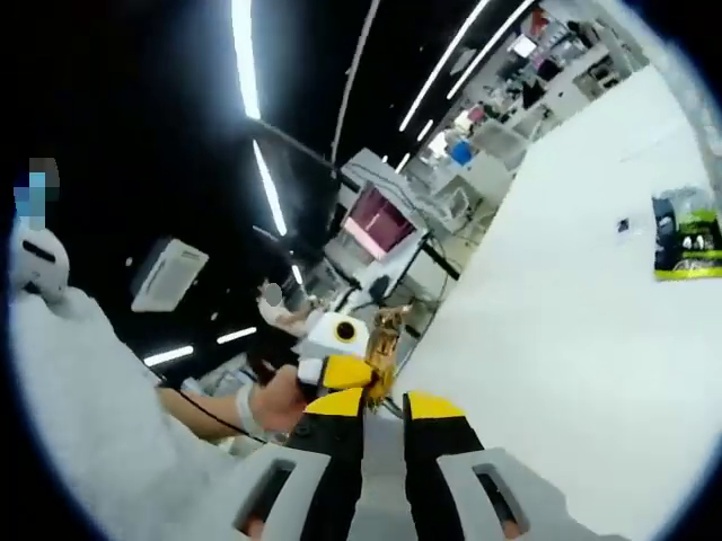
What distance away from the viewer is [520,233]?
46.6cm

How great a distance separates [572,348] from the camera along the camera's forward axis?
0.191m

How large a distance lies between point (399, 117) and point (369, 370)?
5.735m

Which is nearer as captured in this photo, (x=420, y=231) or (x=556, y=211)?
(x=556, y=211)

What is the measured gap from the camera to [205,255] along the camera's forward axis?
7.111 ft

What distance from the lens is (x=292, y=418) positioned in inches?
9.79

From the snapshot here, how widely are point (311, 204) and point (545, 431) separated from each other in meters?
0.910

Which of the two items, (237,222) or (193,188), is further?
(237,222)

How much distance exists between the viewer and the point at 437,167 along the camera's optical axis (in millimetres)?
3002

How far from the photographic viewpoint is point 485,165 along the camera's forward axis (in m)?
2.131

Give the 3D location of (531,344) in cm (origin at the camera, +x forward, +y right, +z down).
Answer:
(25.5, 20.1, 8.0)

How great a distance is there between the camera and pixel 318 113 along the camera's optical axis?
2.566m

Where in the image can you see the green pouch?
[688,234]

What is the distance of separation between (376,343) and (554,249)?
36.6cm

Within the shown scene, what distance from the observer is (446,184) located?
2.868m

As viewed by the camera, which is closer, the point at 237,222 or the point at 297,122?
the point at 297,122

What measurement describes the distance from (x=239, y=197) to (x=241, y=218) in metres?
0.398

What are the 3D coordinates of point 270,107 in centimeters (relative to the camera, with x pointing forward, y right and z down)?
(185.0, -114.1, -187.4)
